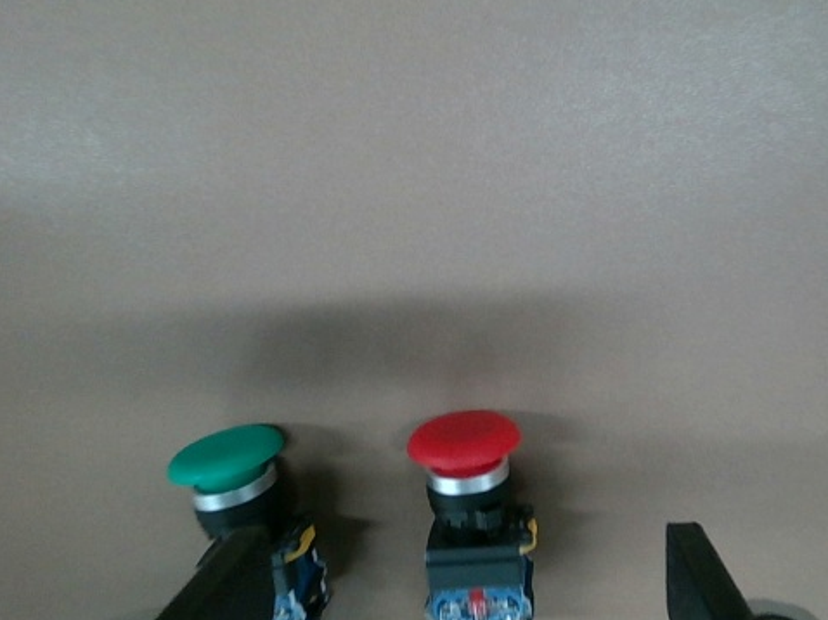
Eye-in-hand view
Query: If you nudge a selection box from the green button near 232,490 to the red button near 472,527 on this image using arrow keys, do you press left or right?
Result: right
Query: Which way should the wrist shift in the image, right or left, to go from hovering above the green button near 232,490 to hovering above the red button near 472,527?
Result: right
